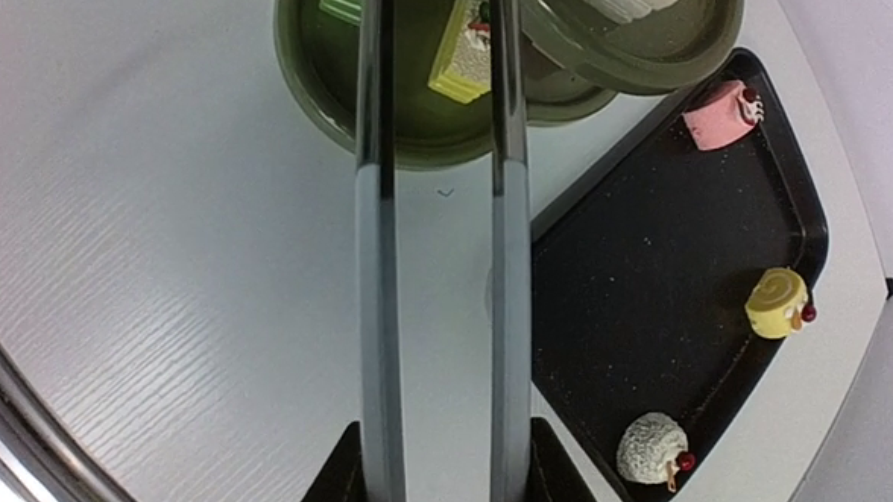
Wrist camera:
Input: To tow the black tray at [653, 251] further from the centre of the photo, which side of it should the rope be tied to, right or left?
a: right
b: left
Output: a: right
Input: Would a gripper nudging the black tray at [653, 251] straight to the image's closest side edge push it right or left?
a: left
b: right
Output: b: right
